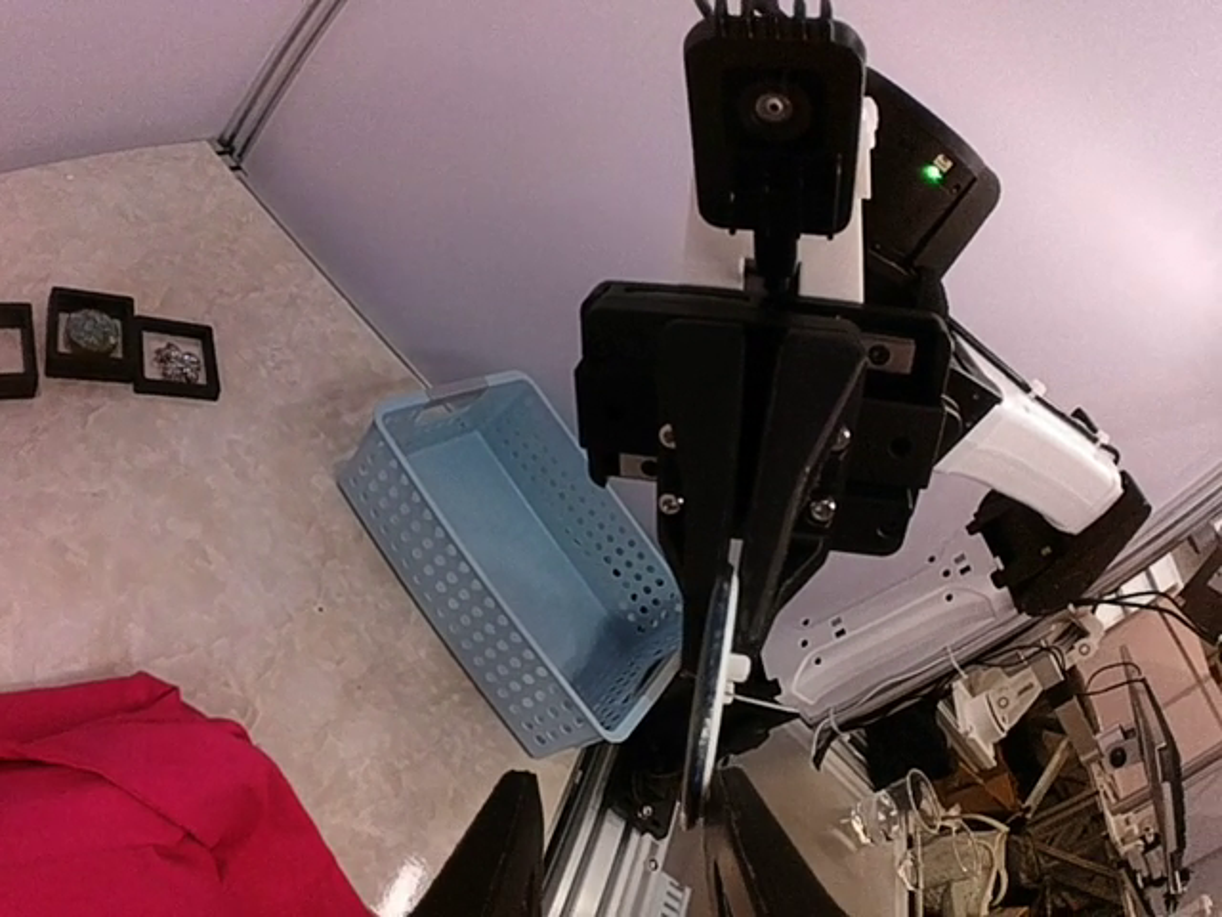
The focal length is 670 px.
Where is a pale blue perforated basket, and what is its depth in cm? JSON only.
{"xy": [531, 572], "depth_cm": 59.7}
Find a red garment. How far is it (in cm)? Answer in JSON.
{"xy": [142, 807], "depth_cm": 20.4}
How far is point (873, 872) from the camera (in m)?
0.68
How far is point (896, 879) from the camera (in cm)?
70.3
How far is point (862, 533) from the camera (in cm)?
17.8
